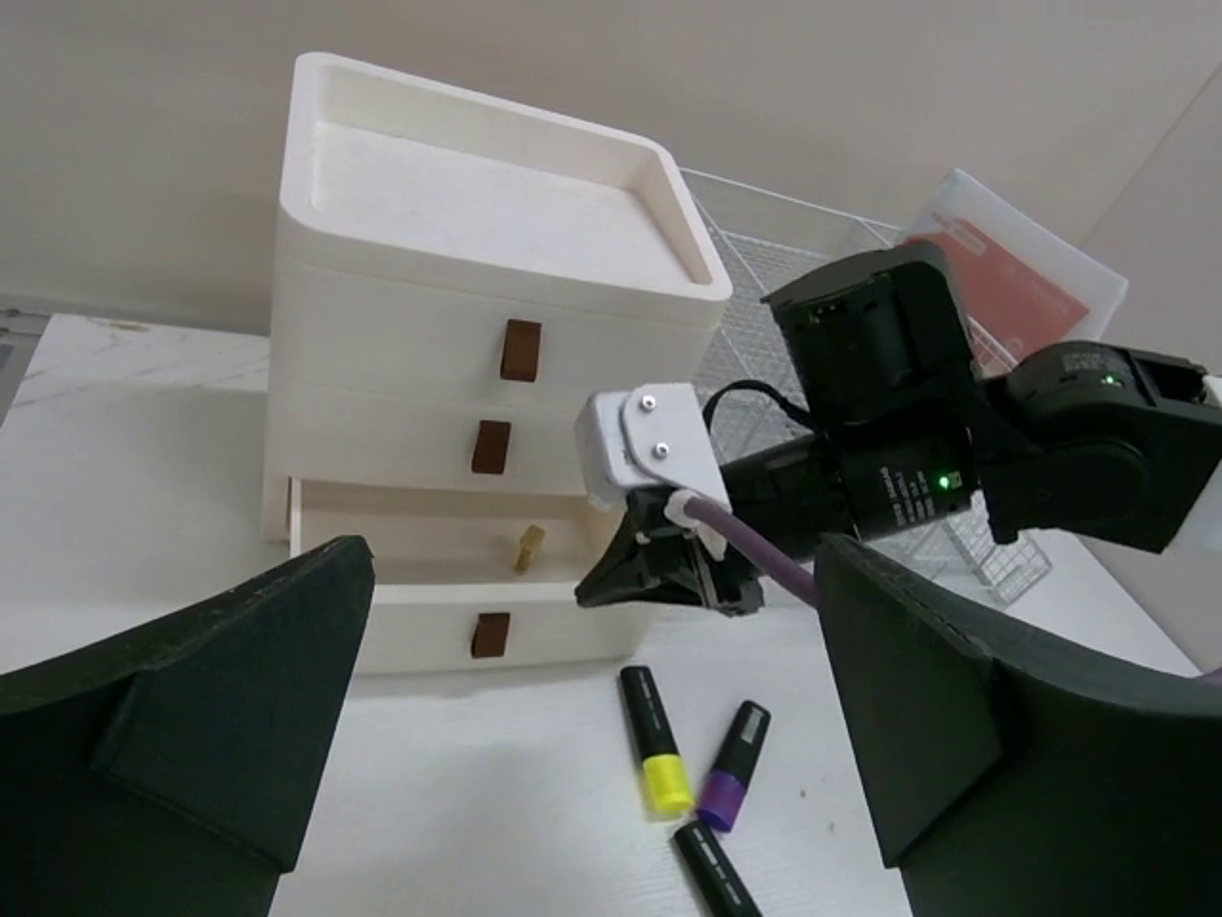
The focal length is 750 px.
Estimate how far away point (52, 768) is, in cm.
6.7
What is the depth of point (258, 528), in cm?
53.9
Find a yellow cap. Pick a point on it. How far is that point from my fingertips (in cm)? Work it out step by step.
Where the fingertips would meet: pixel (587, 550), depth: about 14.9 cm
Yellow cap: pixel (669, 791), depth: about 47.6 cm
Forward = object depth - fingertip depth = 47.6 - 14.9 = 32.7 cm
Right of the fingertips: about 4.0 cm
Down from the fingertips: about 19.0 cm
Total distance = sqrt(forward^2 + right^2 + down^2) = sqrt(32.7^2 + 4.0^2 + 19.0^2) = 38.0 cm
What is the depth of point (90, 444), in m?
0.544
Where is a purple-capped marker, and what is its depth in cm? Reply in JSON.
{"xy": [722, 793], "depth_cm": 48.5}
